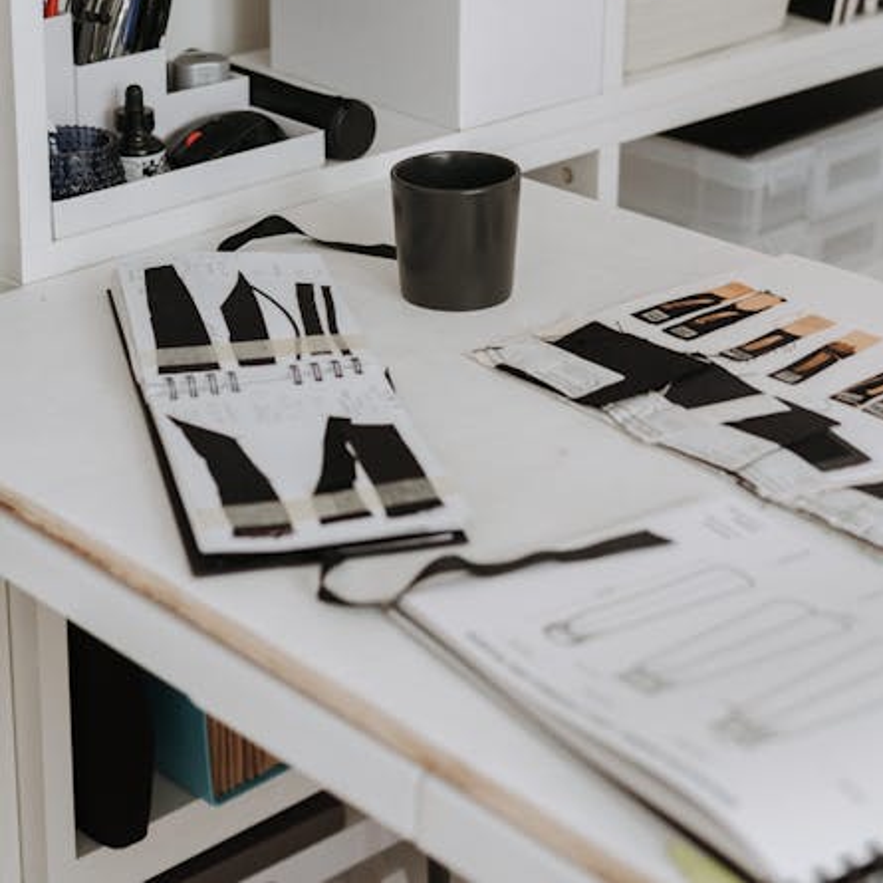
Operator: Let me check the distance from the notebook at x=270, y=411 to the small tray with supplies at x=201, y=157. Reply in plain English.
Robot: The distance is about 0.38 meters.
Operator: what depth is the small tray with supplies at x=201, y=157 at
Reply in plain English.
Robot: Approximately 2.28 meters.
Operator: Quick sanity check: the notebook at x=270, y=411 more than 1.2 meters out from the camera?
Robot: Yes
